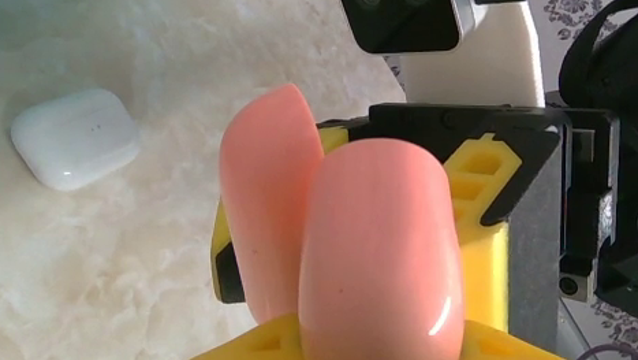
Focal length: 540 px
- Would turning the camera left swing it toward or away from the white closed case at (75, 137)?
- toward
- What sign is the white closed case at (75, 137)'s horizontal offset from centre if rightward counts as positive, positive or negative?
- negative
